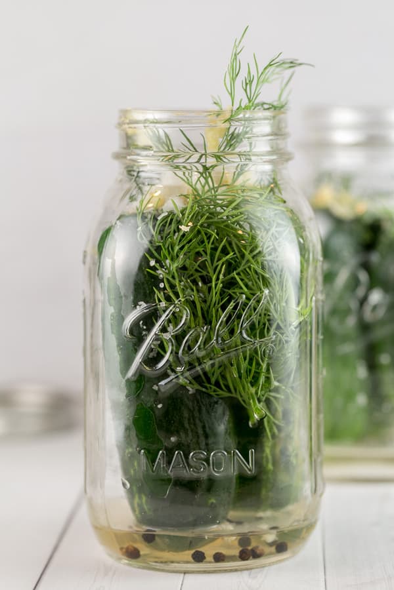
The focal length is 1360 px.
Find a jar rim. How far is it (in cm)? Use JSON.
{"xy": [193, 117], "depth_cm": 52.4}
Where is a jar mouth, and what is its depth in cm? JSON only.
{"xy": [203, 136], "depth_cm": 52.5}
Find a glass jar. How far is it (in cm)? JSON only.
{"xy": [203, 346], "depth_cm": 51.5}
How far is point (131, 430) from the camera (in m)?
0.529
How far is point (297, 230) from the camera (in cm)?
54.1
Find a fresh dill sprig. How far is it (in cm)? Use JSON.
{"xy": [229, 246], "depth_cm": 51.4}
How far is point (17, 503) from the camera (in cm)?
65.2
